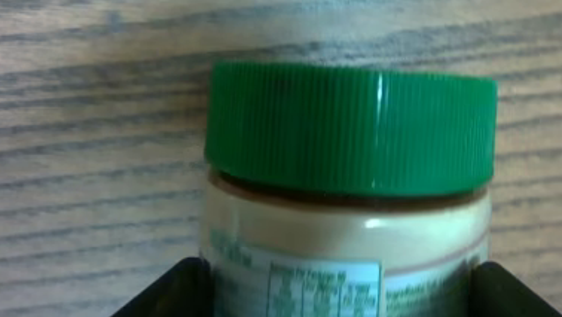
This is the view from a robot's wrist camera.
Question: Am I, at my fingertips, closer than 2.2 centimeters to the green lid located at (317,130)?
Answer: no

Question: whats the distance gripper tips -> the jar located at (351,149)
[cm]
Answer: 3.8 centimeters

